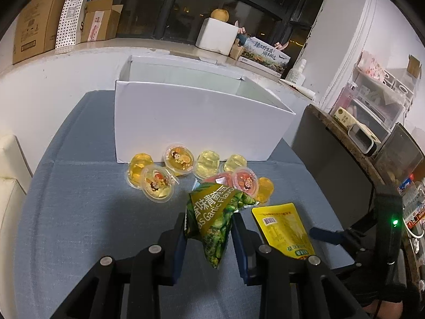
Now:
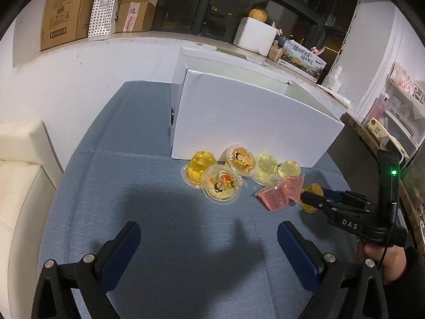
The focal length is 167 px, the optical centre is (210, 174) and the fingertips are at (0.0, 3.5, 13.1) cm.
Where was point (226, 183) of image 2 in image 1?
[160, 181]
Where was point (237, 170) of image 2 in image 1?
[173, 168]
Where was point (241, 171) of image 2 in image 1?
[178, 169]
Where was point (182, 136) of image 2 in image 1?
[123, 141]
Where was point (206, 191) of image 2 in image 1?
[145, 190]
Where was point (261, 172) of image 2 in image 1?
[205, 168]
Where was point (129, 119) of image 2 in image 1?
[85, 129]
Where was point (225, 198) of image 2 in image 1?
[162, 196]
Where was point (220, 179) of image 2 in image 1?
[154, 179]
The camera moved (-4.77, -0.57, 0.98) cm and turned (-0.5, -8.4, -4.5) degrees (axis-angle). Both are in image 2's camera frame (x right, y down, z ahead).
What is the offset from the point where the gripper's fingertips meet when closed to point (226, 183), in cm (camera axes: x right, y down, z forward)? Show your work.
Same point in image 1: (160, 181)
Lens distortion: small
With the camera's turn undone = (160, 181) rotated by (0.5, 8.4, 4.5) degrees = (185, 176)
Disparity in x = 185 - 226 = -41 px
Pixels from centre = 185 - 210 = -25 px
Depth = (focal length * move right - pixels from centre * move ahead) / disparity = (167 * (-4.77) - (-25) * 0.98) / (-41) = (-796.59 - (-24.5)) / (-41) = -772.09 / (-41) = 18.8 cm
Right of the camera = (x - centre x) * depth / focal length = (226 - 210) * 18.8 / 167 = 1.8 cm
Down from the camera = (y - centre y) * depth / focal length = (183 - 174) * 18.8 / 167 = 1.0 cm
From the fingertips = (right, down, depth) - fingertips = (1.8, 1.0, 18.8) - (0.0, 3.5, 13.1) = (1.8, -2.5, 5.7) cm
Between the fingers? no
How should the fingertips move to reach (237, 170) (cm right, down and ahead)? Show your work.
Same point in image 1: (173, 168)
Lens distortion: small
With the camera's turn undone = (173, 168) rotated by (0.5, 8.4, 4.5) degrees = (199, 165)
Disparity in x = 199 - 237 = -38 px
Pixels from centre = 199 - 210 = -11 px
Depth = (focal length * move right - pixels from centre * move ahead) / disparity = (167 * (-4.77) - (-11) * 0.98) / (-38) = (-796.59 - (-10.78)) / (-38) = -785.81 / (-38) = 20.7 cm
Right of the camera = (x - centre x) * depth / focal length = (237 - 210) * 20.7 / 167 = 3.3 cm
Down from the camera = (y - centre y) * depth / focal length = (170 - 174) * 20.7 / 167 = -0.5 cm
From the fingertips = (right, down, depth) - fingertips = (3.3, -0.5, 20.7) - (0.0, 3.5, 13.1) = (3.3, -4.0, 7.6) cm
Between the fingers? no
